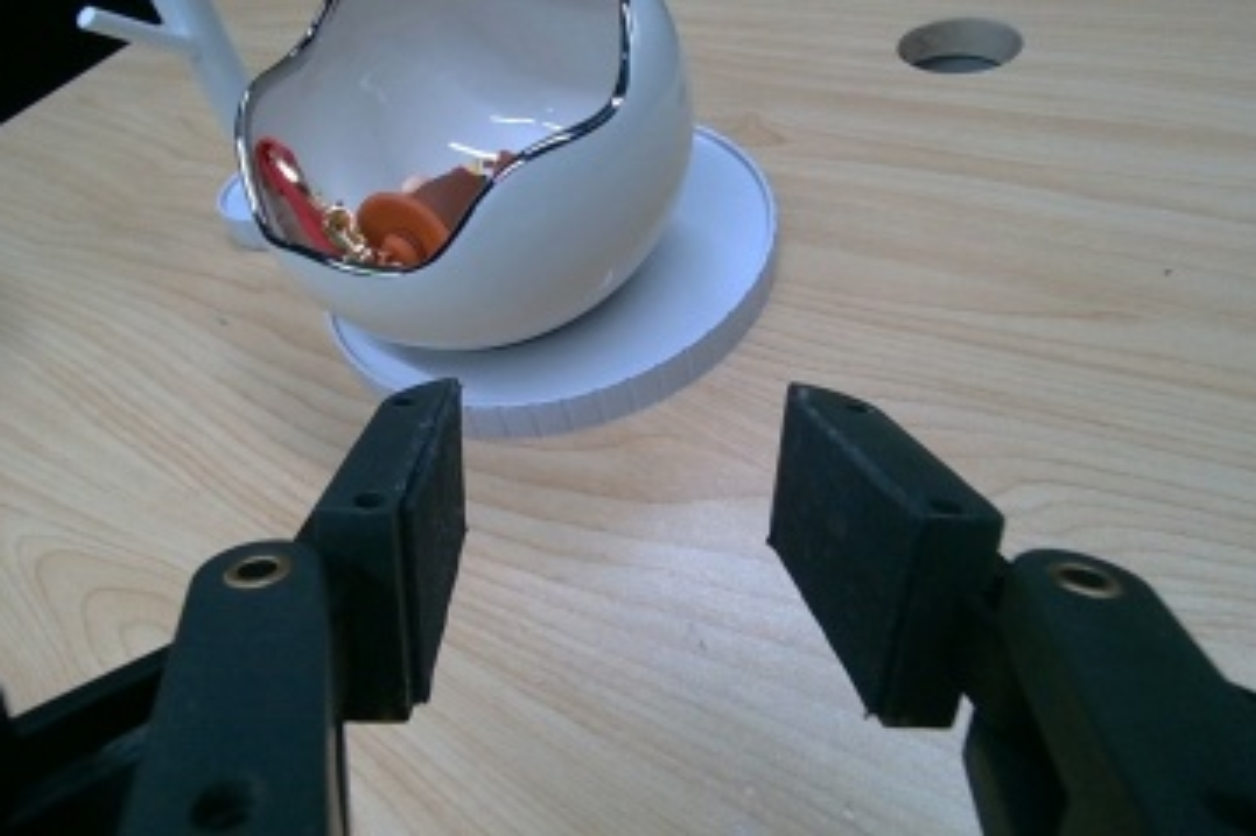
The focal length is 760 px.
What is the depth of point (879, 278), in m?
0.252
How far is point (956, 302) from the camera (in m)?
0.238
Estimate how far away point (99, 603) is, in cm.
23.4
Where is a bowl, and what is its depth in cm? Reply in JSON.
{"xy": [463, 127], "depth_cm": 27.4}
